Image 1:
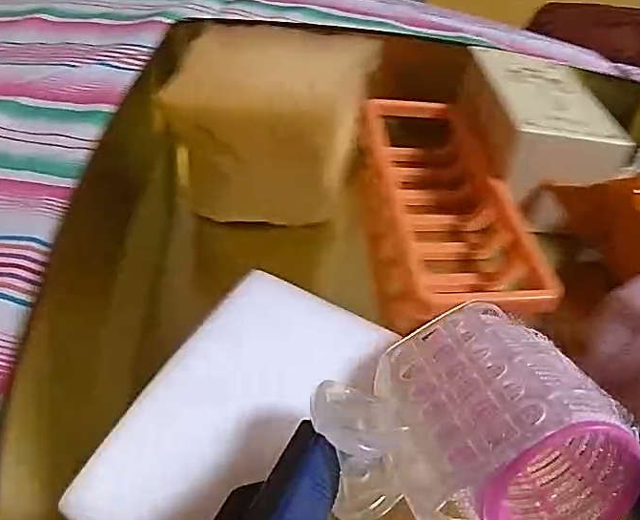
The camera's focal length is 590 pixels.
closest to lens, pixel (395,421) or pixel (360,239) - pixel (395,421)
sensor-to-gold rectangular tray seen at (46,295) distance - 13cm
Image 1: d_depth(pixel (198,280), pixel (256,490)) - 12cm
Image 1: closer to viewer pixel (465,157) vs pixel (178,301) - pixel (178,301)
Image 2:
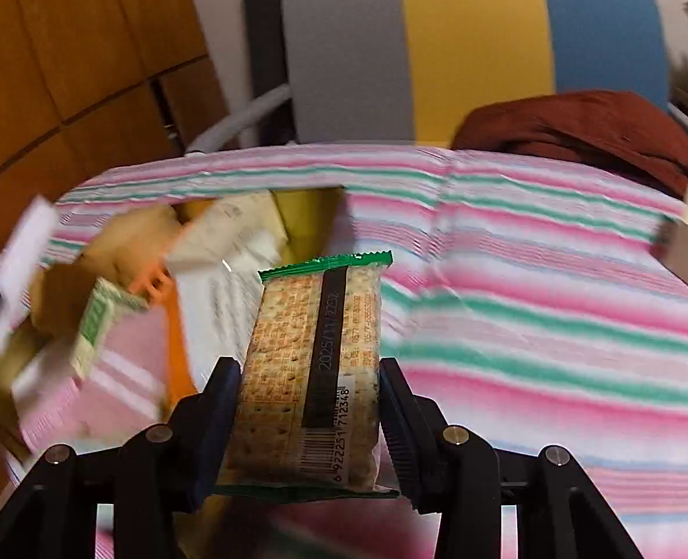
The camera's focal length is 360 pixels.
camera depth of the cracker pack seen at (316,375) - 12cm
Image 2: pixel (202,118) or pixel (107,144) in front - pixel (107,144)
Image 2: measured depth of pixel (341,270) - 16cm
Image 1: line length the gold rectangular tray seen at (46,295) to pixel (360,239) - 14cm
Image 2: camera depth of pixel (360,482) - 9cm
